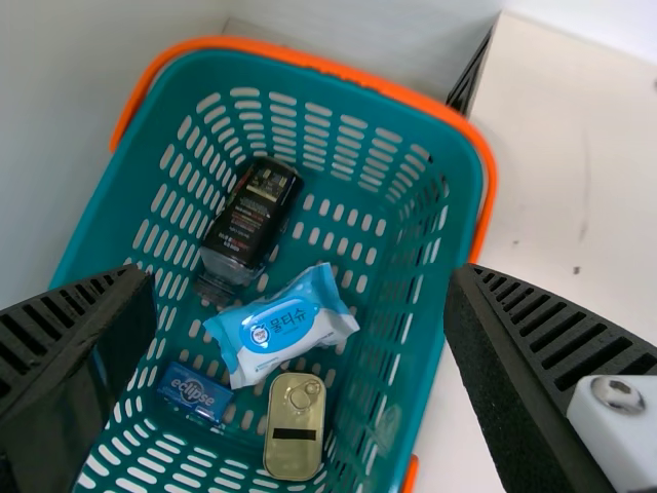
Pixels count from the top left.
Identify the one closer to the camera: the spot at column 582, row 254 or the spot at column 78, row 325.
the spot at column 78, row 325
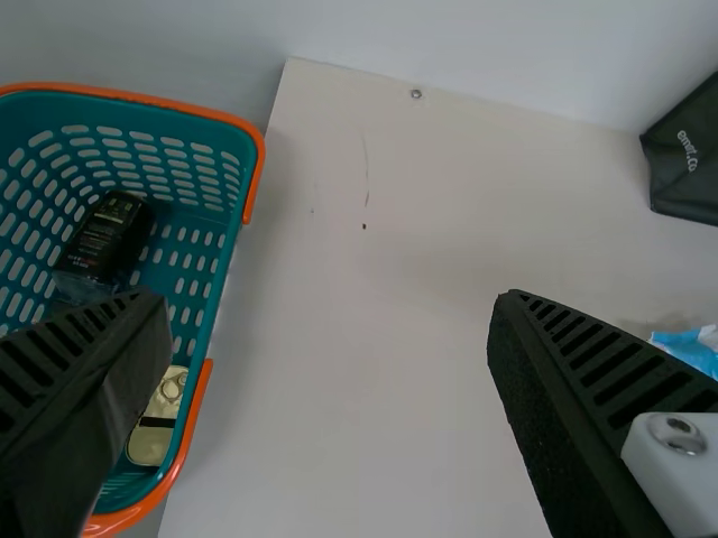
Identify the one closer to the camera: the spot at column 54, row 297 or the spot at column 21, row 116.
the spot at column 21, row 116
